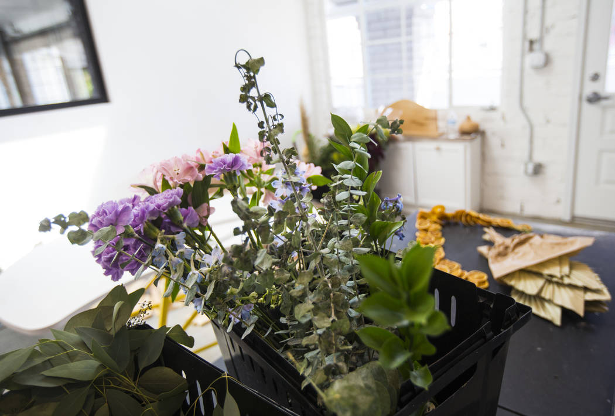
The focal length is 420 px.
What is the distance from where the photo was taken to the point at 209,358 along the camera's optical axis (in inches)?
90.4

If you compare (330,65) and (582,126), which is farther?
(330,65)

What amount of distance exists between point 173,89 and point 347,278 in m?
3.59

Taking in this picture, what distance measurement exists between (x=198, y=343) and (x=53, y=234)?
145 cm

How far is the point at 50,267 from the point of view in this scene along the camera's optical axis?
1598mm

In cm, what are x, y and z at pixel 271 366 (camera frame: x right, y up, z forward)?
(-4, -18, 47)

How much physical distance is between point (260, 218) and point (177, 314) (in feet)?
8.46

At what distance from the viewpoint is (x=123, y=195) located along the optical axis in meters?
3.46

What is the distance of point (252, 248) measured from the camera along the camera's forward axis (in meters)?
0.41

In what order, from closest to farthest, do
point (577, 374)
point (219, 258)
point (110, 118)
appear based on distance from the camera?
point (219, 258) → point (577, 374) → point (110, 118)

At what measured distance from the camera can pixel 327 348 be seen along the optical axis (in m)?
0.39

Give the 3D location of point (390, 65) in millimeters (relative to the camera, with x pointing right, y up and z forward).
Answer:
(817, 1395, 4137)

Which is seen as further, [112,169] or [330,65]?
[330,65]

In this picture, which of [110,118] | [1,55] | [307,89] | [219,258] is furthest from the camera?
[307,89]

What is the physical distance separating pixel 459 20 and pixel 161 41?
249 centimetres

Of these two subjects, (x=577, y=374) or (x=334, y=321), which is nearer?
(x=334, y=321)

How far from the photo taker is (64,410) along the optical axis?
451 mm

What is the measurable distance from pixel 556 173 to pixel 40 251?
3.59 meters

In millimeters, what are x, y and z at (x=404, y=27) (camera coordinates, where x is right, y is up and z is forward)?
(898, 1674, 3918)

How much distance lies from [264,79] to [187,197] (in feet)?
12.8

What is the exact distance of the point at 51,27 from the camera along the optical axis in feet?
9.75

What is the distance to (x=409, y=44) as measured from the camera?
12.9 feet

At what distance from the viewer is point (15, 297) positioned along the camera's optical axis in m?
1.39
